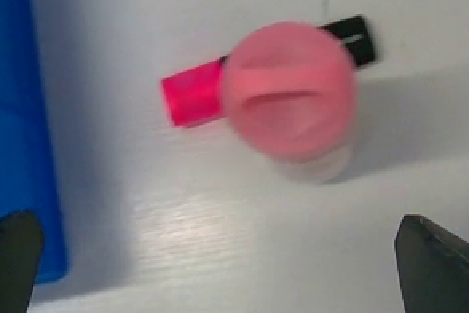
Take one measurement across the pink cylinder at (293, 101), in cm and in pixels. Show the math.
Physical size ≈ 3.9 cm
Endpoints: (222, 101), (354, 101)
Apparent size = 354 - 222 = 132 px
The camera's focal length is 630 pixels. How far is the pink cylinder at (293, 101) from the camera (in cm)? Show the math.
Distance = focal length * physical size / apparent size = 630 * 3.9 / 132 = 18.6 cm
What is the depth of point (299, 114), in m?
0.185
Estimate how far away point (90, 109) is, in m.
0.330
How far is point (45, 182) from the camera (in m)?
0.315
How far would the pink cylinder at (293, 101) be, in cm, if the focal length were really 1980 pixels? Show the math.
Distance = focal length * physical size / apparent size = 1980 * 3.9 / 132 = 58.5 cm
